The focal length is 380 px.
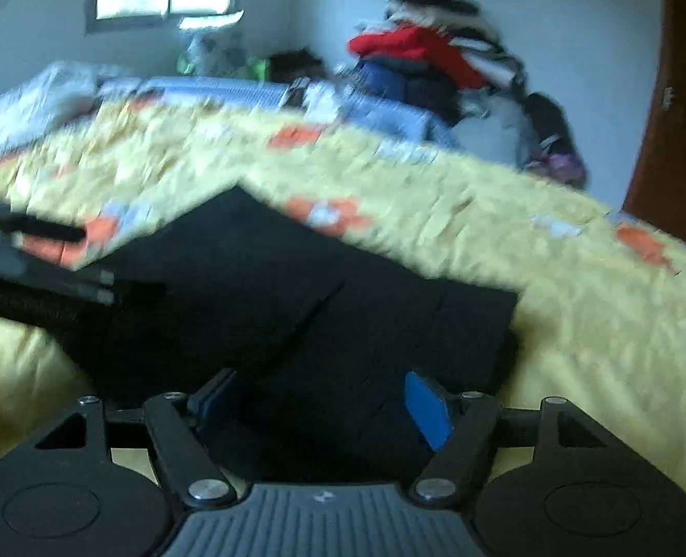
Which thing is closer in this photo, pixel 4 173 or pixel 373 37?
pixel 4 173

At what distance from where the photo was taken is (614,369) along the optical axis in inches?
8.89

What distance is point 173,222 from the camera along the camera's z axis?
293 mm

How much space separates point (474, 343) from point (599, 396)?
10.6 cm

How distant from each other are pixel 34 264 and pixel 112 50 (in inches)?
93.31

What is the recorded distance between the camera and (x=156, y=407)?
84mm

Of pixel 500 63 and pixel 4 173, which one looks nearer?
pixel 4 173

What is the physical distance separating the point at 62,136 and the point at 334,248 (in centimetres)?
76.3

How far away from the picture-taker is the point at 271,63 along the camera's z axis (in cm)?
242.8

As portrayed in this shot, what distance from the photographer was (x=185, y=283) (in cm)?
23.4

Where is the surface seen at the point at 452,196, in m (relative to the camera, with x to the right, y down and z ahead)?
(0.136, -0.101, 0.460)

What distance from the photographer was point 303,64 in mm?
2541

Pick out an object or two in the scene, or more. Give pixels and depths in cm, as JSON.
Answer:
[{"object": "pants", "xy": [318, 301], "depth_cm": 22.3}]

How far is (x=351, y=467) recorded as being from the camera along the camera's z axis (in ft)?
0.43

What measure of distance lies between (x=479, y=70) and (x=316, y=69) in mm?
1347

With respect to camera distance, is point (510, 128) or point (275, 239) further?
point (510, 128)

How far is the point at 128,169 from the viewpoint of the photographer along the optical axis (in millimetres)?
471

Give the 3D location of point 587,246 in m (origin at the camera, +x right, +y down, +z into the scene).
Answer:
(0.285, -0.039, 0.386)
